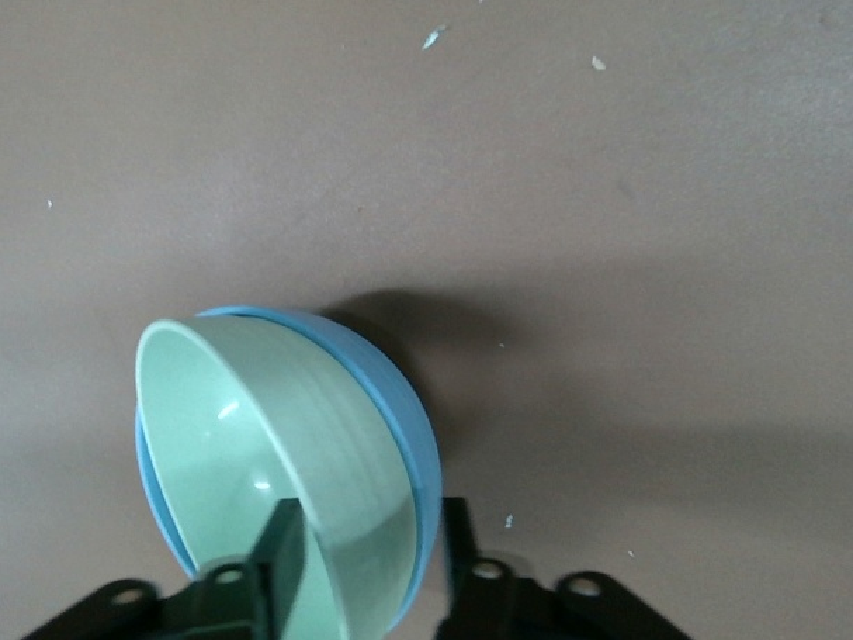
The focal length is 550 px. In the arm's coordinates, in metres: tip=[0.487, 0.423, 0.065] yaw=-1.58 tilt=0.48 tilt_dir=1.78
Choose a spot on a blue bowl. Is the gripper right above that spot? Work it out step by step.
Blue bowl: at (382, 381)
Going straight down, the gripper lands at: (454, 441)
Error right in the picture ≈ -0.005 m
Error up in the picture ≈ 0.040 m
Picture right, in the arm's axes = (cos(yaw), sin(yaw)) = (cos(-1.58), sin(-1.58)) = (-0.009, -1.000)
Picture up, in the arm's axes = (-sin(yaw), cos(yaw)) = (1.000, -0.009)
Move = error right × picture right + error up × picture up = -0.005 × (-0.009, -1.000) + 0.040 × (1.000, -0.009) = (0.040, 0.005) m
Goal = tip + move = (0.487, 0.423) + (0.040, 0.005) = (0.527, 0.428) m
Distance to move = √(0.040² + 0.005²) = 0.040 m
Lined up (within 0.02 m)? 0.040 ≥ 0.02, so no
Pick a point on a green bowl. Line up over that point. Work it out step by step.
Green bowl: at (273, 421)
Going straight down, the gripper lands at: (454, 441)
Error right in the picture ≈ -0.014 m
Error up in the picture ≈ 0.041 m
Picture right, in the arm's axes = (cos(yaw), sin(yaw)) = (cos(-1.58), sin(-1.58)) = (-0.009, -1.000)
Picture up, in the arm's axes = (-sin(yaw), cos(yaw)) = (1.000, -0.009)
Move = error right × picture right + error up × picture up = -0.014 × (-0.009, -1.000) + 0.041 × (1.000, -0.009) = (0.041, 0.014) m
Goal = tip + move = (0.487, 0.423) + (0.041, 0.014) = (0.528, 0.437) m
Distance to move = √(0.041² + 0.014²) = 0.043 m
Lined up before moving (within 0.02 m)? 0.043 ≥ 0.02, so no
